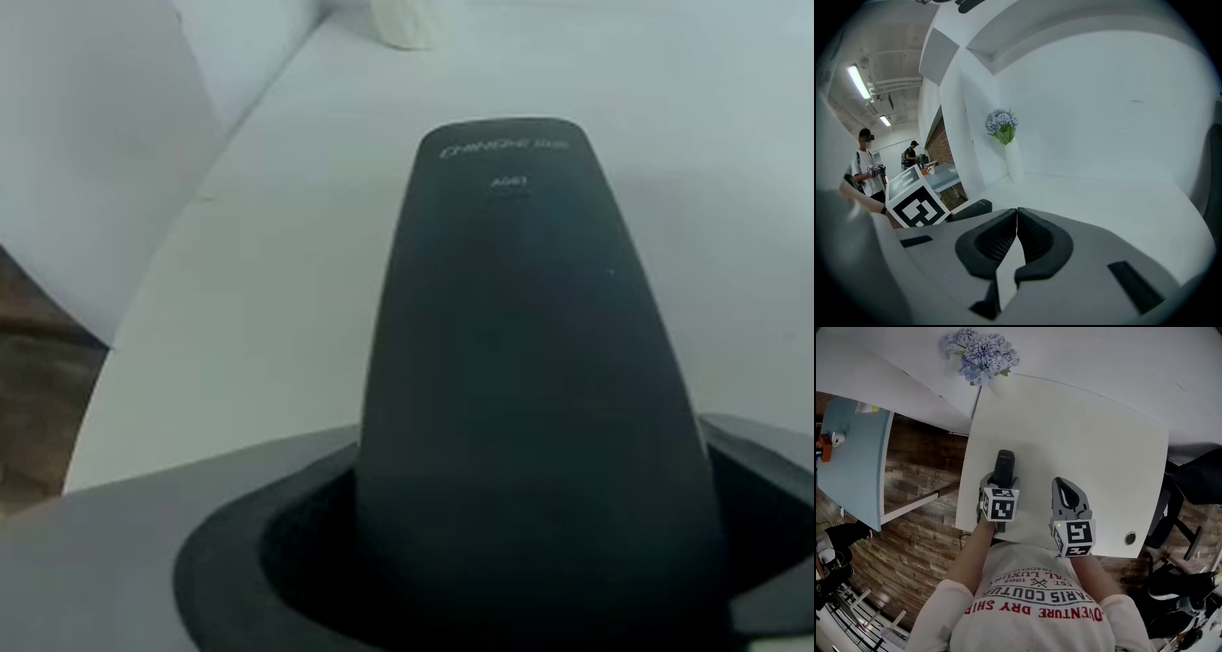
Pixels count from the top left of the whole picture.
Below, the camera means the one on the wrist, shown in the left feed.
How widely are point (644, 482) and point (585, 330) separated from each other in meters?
0.03

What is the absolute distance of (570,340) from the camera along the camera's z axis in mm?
81

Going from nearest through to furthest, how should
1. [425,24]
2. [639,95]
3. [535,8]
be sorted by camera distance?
[639,95]
[425,24]
[535,8]

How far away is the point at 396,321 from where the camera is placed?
9.4cm

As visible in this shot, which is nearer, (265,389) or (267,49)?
(265,389)

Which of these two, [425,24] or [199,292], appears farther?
[425,24]

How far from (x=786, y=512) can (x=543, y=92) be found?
0.780ft

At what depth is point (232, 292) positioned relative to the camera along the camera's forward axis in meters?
0.17

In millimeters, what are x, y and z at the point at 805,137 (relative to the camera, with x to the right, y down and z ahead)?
(250, -111, 155)

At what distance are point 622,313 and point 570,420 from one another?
1.09 inches

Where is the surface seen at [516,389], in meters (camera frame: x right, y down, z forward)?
(0.021, 0.013, 0.079)

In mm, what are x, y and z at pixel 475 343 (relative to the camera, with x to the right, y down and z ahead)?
(14, 4, 86)

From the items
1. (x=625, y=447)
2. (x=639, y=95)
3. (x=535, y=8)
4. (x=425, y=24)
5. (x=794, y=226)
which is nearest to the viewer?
(x=625, y=447)

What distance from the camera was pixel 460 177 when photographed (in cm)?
10.2

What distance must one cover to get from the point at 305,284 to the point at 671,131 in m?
0.21

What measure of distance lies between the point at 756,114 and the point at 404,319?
10.70 inches

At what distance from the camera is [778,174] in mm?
148

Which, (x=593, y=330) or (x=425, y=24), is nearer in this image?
(x=593, y=330)

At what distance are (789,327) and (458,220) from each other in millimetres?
142

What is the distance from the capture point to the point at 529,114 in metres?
0.20

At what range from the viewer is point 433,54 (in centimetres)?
24.2

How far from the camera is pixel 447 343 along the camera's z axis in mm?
88

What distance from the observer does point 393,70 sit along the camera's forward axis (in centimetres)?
23.5
